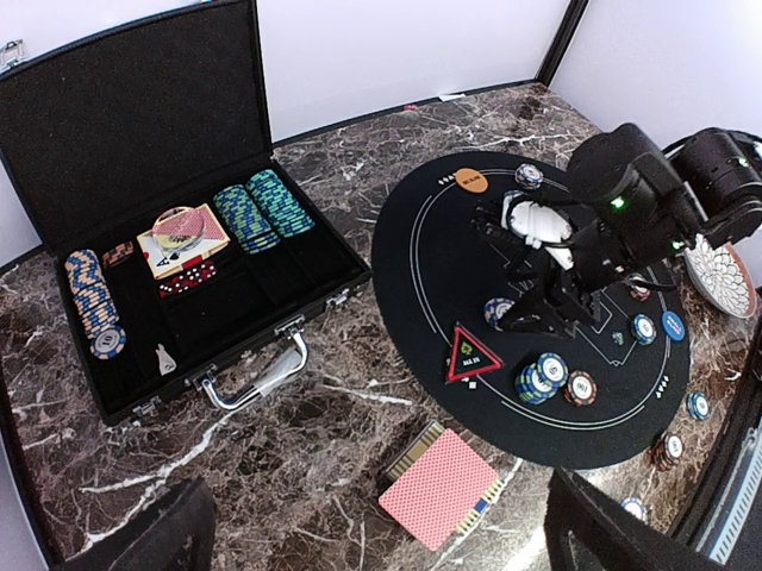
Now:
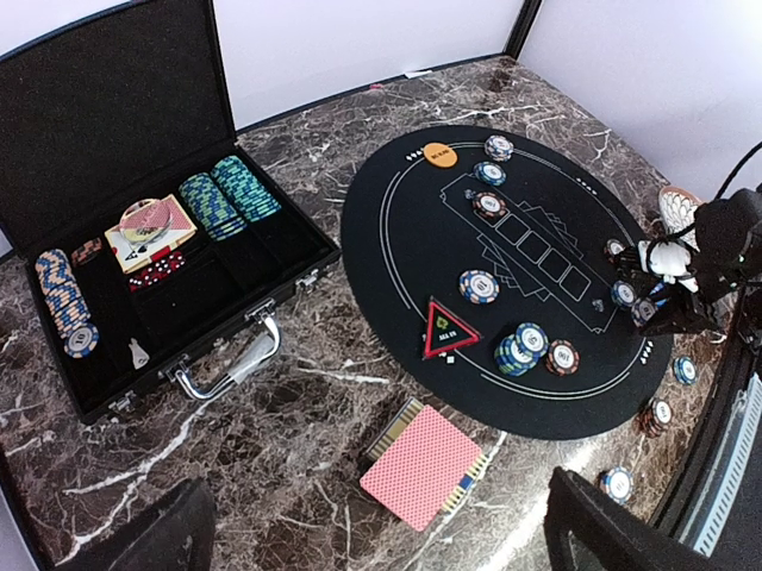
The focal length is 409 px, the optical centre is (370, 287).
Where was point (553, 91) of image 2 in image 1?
[583, 120]
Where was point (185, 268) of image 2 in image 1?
[216, 278]
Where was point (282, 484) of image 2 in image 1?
[301, 497]
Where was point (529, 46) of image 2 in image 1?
[561, 74]
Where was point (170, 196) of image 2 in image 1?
[204, 206]
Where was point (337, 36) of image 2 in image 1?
[375, 55]
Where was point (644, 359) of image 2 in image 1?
[659, 394]
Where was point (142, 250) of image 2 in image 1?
[174, 257]
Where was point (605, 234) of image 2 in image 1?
[628, 268]
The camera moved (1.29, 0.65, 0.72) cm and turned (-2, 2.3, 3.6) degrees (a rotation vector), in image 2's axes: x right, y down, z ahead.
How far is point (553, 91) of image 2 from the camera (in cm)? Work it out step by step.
In image 1: (583, 120)
Lens distortion: too large to triangulate
Depth ≈ 75.7 cm
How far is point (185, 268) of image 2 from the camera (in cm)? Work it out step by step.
In image 1: (216, 278)
Lens distortion: too large to triangulate
Depth ≈ 38.4 cm
